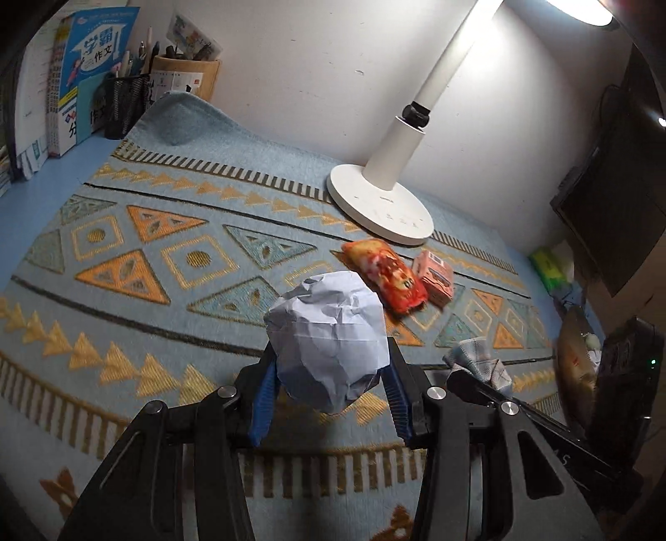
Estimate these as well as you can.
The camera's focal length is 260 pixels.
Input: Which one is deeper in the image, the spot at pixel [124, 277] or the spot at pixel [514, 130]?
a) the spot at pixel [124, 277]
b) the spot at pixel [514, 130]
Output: b)
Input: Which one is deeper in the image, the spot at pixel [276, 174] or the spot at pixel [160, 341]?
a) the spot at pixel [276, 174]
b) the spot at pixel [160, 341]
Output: a)
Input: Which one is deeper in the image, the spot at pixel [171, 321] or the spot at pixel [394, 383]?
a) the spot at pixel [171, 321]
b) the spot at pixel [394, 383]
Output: a)
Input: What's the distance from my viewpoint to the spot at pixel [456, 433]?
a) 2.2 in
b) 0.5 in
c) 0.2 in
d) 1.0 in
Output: a)
